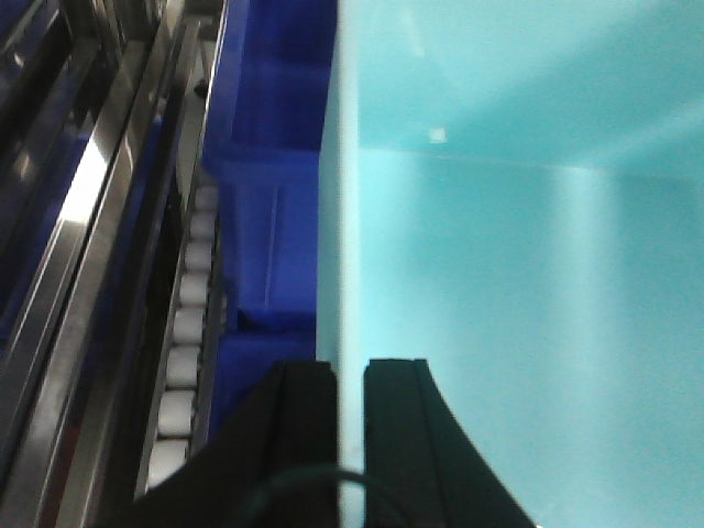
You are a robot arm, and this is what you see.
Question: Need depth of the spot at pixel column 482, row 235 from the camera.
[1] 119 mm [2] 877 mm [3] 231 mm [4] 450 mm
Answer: 3

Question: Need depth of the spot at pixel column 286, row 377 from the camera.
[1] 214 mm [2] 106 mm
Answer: 2

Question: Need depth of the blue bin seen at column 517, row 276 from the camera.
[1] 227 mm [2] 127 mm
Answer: 1

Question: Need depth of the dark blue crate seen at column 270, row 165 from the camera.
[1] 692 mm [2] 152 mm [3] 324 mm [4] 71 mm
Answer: 3

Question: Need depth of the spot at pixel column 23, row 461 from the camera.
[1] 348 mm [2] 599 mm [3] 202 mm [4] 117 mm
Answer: 1

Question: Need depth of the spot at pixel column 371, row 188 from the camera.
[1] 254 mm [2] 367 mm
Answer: 1

